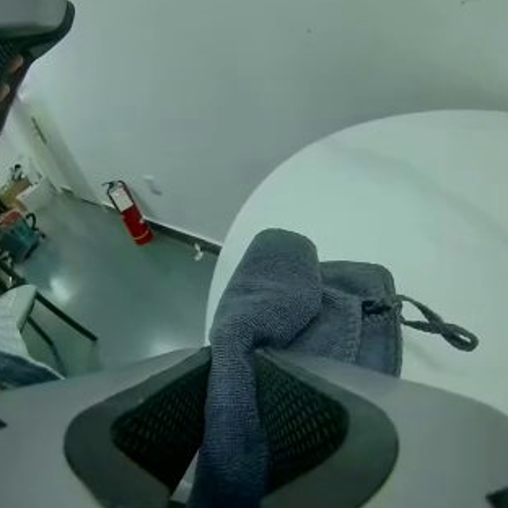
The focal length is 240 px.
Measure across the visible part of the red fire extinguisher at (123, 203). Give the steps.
True span: about 46.9 cm
Edges: (112, 181), (145, 243)
Span in the image = sqrt((145 - 112)^2 + (243 - 181)^2) = 70 px
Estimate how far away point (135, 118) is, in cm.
102.2
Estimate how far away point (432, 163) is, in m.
0.206
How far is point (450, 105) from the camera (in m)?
0.339
